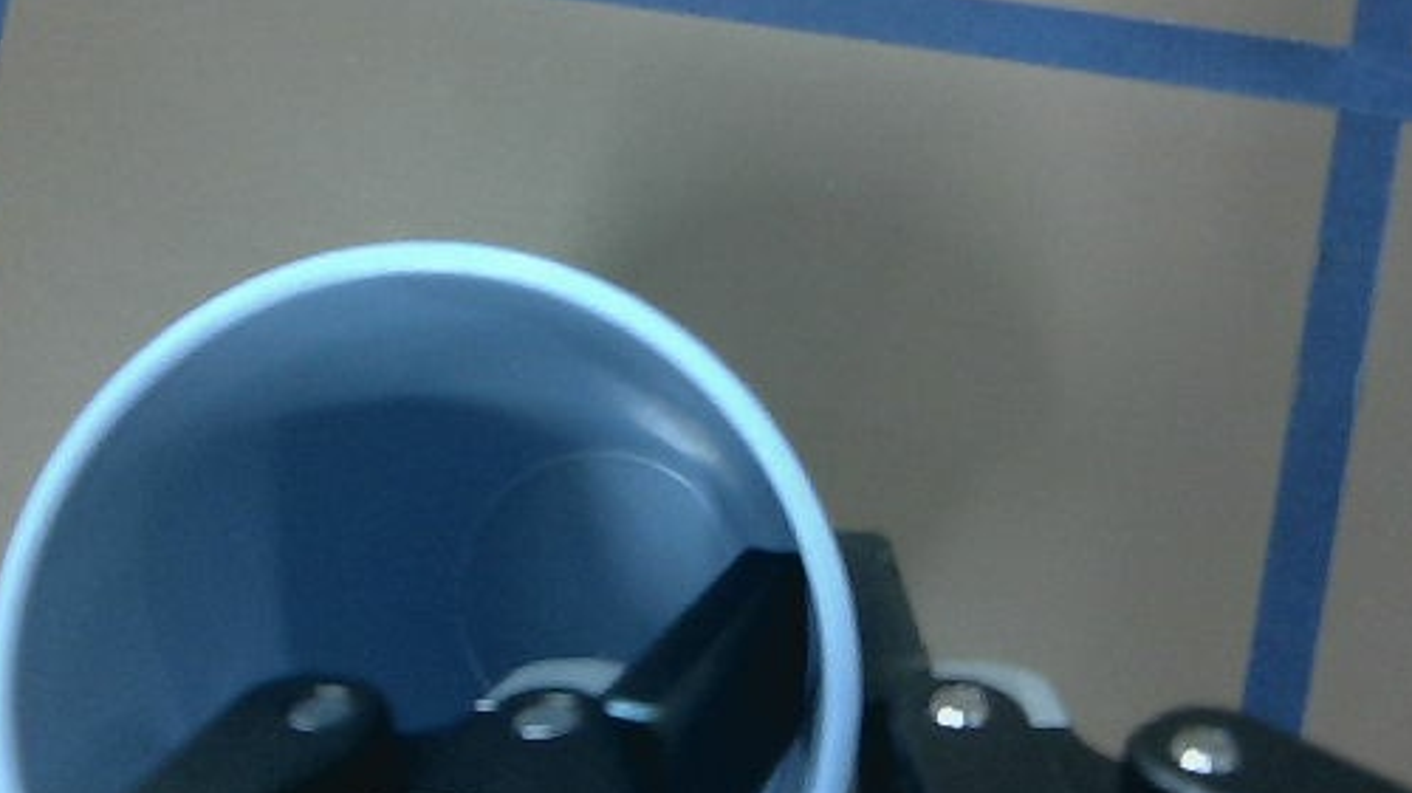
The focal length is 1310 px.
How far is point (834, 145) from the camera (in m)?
0.21
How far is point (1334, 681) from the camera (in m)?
0.20
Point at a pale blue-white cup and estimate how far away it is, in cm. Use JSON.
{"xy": [408, 467], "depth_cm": 19.5}
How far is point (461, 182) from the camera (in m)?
0.23
